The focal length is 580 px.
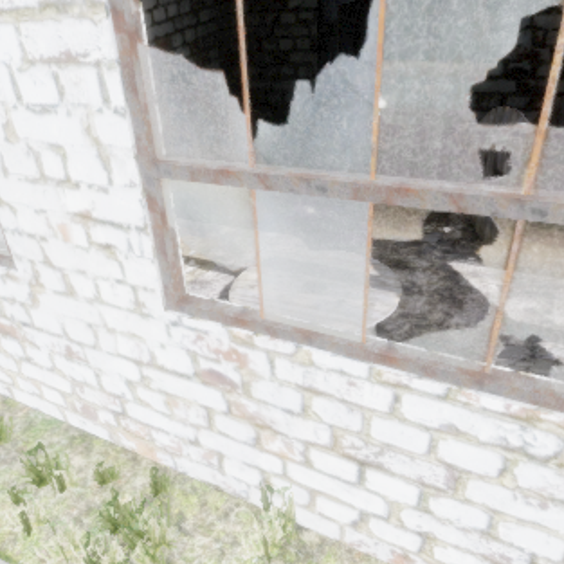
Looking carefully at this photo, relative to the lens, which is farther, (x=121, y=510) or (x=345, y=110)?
(x=345, y=110)

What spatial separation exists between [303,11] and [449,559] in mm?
11137

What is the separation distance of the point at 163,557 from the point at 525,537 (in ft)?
8.03

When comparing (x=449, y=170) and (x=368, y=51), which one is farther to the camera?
(x=368, y=51)

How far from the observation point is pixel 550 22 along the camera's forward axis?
10.8m

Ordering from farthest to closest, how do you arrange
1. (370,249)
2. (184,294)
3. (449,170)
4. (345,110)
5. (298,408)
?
1. (345,110)
2. (449,170)
3. (370,249)
4. (184,294)
5. (298,408)

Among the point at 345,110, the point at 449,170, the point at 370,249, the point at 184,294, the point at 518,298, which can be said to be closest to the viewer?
the point at 184,294

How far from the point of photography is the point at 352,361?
138 inches

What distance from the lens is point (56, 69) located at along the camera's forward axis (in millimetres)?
3563

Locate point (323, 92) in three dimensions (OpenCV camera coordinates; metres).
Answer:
(0.75, -3.82, 13.31)

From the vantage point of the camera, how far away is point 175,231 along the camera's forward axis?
393 cm

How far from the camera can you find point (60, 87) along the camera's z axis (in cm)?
361

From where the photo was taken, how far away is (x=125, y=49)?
3322 mm

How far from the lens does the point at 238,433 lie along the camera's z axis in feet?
14.2

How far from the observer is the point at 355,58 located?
11777 mm

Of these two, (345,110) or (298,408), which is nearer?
(298,408)

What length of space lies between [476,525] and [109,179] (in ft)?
10.5

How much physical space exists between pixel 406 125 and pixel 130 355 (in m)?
9.32

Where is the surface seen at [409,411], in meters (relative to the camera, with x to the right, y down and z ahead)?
(0.74, 0.79, 3.45)

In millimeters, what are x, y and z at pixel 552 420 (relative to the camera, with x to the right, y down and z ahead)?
(1345, 728, 3048)

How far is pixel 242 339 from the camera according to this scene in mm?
3849

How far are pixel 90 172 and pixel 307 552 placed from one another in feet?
10.5

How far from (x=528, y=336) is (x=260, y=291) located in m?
2.68
